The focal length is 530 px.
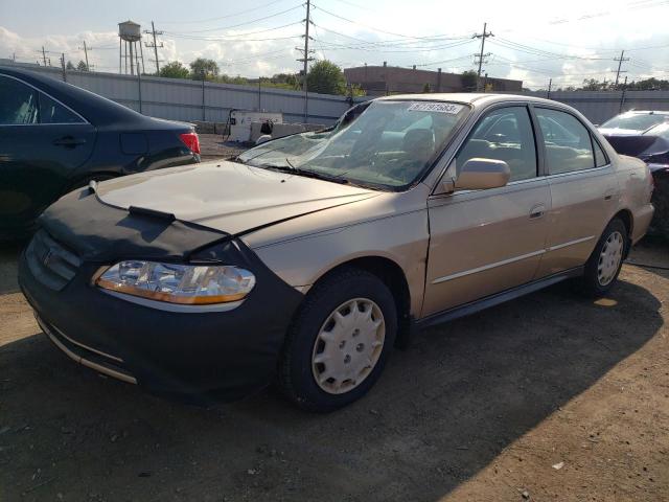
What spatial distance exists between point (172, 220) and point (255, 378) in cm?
78

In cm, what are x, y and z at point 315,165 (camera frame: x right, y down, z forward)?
(-12, -52, 324)

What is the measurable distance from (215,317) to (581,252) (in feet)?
10.4

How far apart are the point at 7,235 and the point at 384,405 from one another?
3434mm

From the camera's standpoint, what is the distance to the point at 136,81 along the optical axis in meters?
26.3

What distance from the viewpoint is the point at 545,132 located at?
12.5ft

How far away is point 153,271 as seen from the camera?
2141mm

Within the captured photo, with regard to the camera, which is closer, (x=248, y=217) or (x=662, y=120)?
(x=248, y=217)

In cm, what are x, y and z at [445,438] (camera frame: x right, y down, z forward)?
(53, 90, 254)

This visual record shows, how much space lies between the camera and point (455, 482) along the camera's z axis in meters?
2.25

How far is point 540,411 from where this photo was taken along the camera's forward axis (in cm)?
282

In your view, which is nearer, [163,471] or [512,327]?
[163,471]

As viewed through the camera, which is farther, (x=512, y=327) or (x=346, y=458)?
(x=512, y=327)

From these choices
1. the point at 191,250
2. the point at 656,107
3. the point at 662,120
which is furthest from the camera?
the point at 656,107

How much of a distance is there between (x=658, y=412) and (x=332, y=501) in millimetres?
1952

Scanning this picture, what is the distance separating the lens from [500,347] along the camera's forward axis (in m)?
3.58

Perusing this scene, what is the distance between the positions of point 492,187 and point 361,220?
0.90 metres

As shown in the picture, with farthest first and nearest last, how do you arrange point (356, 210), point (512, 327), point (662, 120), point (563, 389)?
point (662, 120) → point (512, 327) → point (563, 389) → point (356, 210)

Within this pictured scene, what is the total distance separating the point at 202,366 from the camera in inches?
83.4

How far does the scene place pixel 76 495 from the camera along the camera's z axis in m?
2.02

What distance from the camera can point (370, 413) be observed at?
2695 mm

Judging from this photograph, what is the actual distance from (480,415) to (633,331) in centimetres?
196

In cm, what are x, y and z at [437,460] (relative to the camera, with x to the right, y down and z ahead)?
(46, 94, 237)
